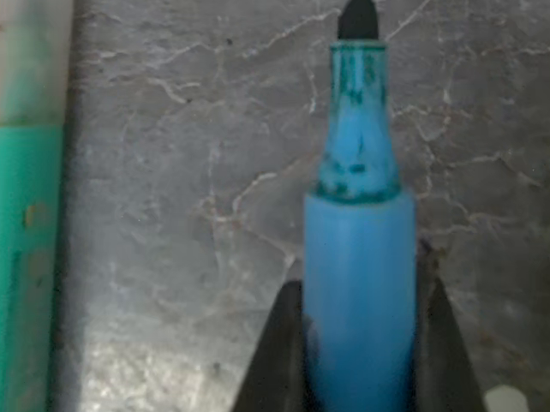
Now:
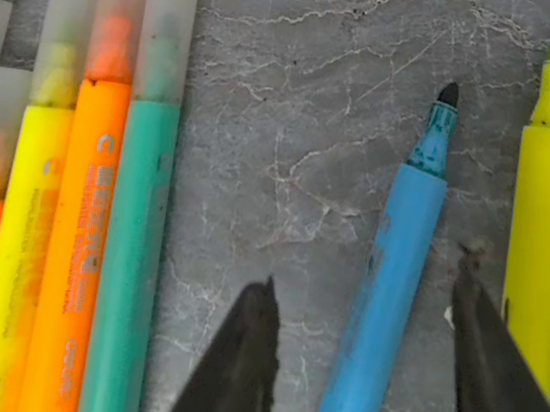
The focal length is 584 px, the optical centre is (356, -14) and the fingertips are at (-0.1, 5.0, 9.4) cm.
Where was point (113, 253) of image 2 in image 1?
out of view
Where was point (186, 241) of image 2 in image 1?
[91, 318]
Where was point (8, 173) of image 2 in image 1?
out of view
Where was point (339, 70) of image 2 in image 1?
[296, 48]
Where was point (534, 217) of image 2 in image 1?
out of view
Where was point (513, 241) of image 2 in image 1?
out of view
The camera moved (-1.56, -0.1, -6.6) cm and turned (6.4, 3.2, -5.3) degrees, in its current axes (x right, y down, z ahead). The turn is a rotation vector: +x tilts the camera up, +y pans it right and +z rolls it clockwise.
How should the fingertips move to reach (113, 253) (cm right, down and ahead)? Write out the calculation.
Match in image 1: out of view, so can't triangulate
Depth ≈ 16.1 cm
Right of the camera ≈ -6.8 cm
Down from the camera ≈ 6.9 cm
From the fingertips = (right, down, depth) - fingertips = (-6.8, 6.9, 16.1) - (-0.1, 5.0, 9.4) = (-6.7, 1.9, 6.7) cm
Between the fingers? no
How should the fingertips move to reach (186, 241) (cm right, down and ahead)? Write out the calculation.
Match in image 1: (91, 318)
Lens distortion: small
With the camera's turn undone = (91, 318) rotated by (-6.4, -3.2, 5.3) degrees = (-7, 391)
Disparity in x = -7 - 186 = -193 px
Pixels from centre = -7 - 356 = -363 px
Depth = (focal length * move right - pixels from centre * move ahead) / disparity = (584 * (-1.56) - (-363) * (-6.6)) / (-193) = (-911.04 - 2395.8) / (-193) = -3306.84 / (-193) = 17.1 cm
Right of the camera ≈ -5.0 cm
Down from the camera ≈ 7.1 cm
From the fingertips = (right, down, depth) - fingertips = (-5.0, 7.1, 17.1) - (-0.1, 5.0, 9.4) = (-4.9, 2.1, 7.7) cm
Between the fingers? no
